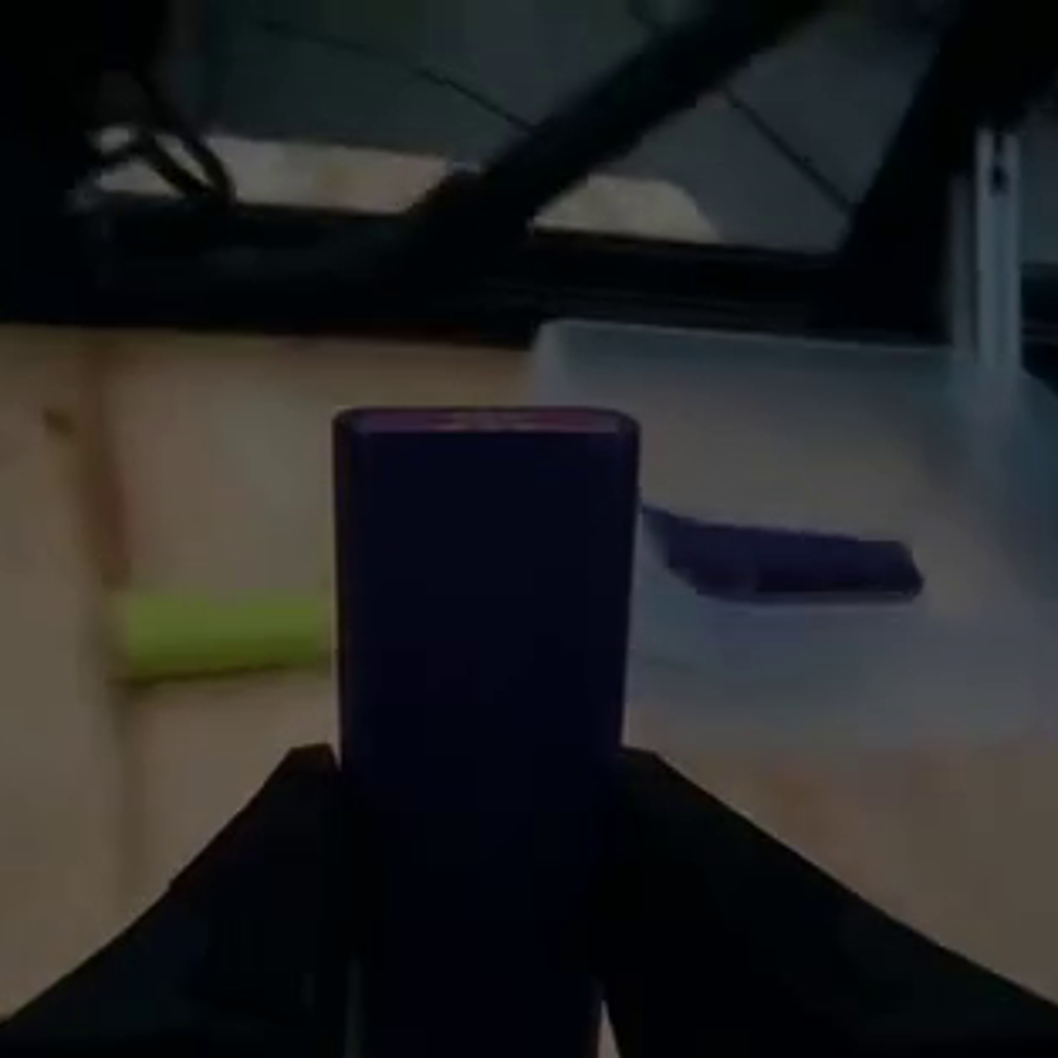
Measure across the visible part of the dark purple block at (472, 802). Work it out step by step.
True size ≈ 2.1 cm
Edge pixels: (349, 802), (606, 802)
Size in pixels = 606 − 349 = 257 px
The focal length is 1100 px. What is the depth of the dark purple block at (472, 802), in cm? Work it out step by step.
Depth = focal length × true size / size in pixels = 1100 × 2.1 / 257 = 9.0 cm
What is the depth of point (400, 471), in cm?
8.2
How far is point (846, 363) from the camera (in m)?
0.381
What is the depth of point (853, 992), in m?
0.061
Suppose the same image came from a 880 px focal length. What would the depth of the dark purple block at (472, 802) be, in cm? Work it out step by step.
Depth = focal length × true size / size in pixels = 880 × 2.1 / 257 = 7.2 cm
